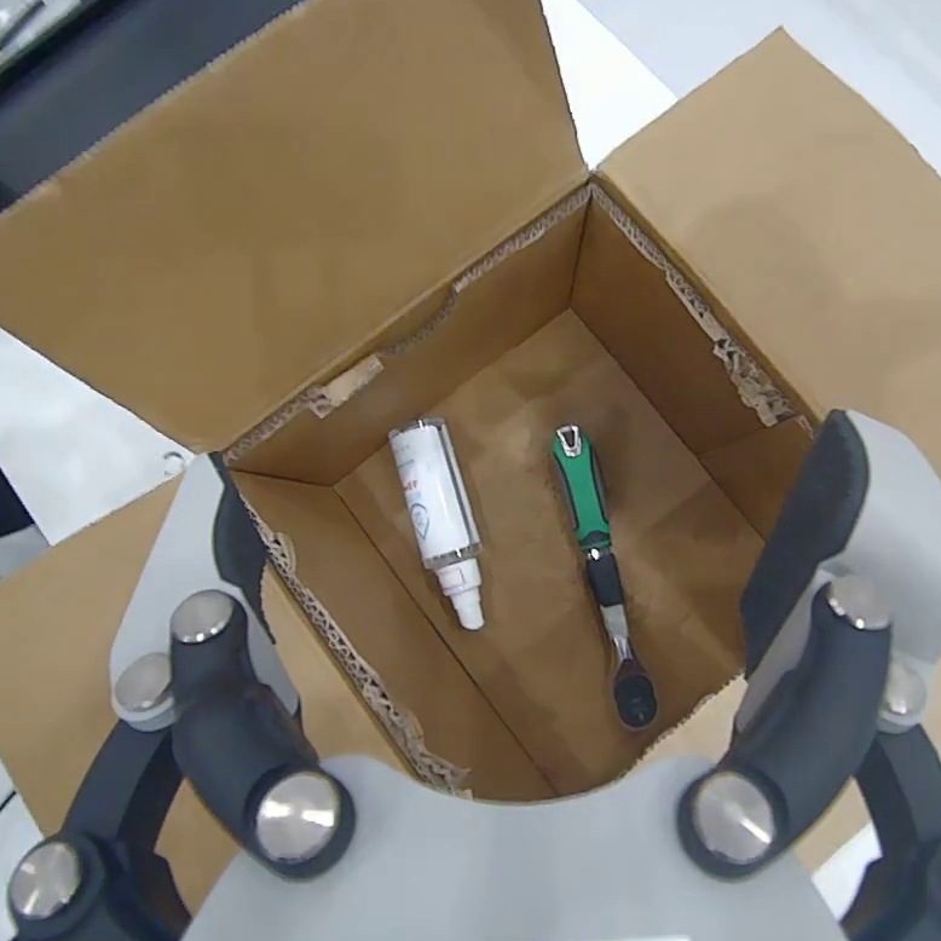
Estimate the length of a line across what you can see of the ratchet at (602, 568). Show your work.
True span ≈ 19.4 cm
Endpoints: (566, 424), (642, 728)
Span in pixels = √((642 - 566)² + (728 - 424)²) = 313 px
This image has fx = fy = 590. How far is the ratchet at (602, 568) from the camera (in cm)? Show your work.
Distance from the camera = focal length × true span / span in pixels = 590 × 19.4 / 313 = 36.6 cm
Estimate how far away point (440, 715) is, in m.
0.298
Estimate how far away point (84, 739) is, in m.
0.216
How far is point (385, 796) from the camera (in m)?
0.060
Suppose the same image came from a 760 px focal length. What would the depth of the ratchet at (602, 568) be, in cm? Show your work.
Distance from the camera = focal length × true span / span in pixels = 760 × 19.4 / 313 = 47.1 cm
